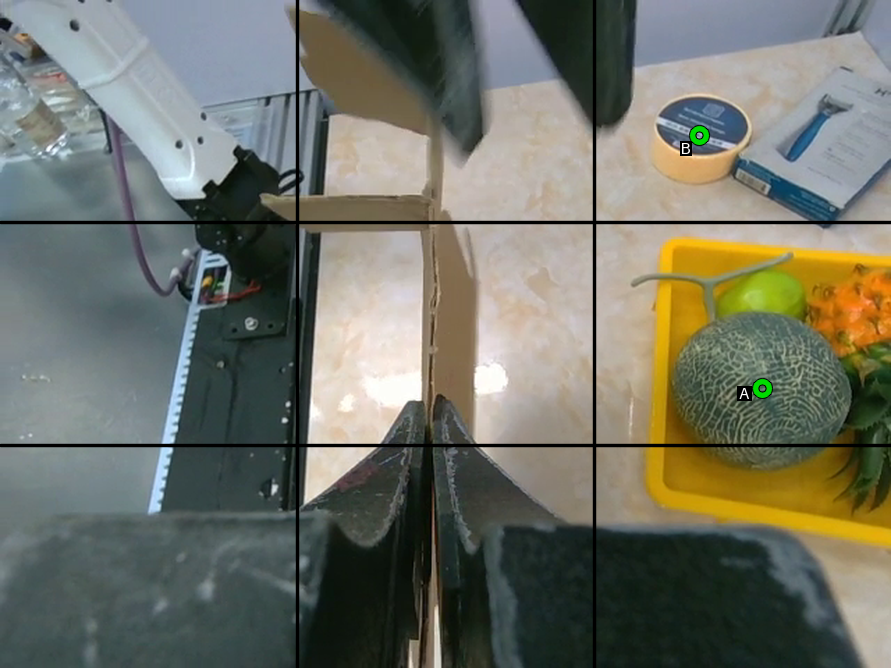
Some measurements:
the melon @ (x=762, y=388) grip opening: 0.108m.
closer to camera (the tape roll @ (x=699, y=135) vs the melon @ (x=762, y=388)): The melon.
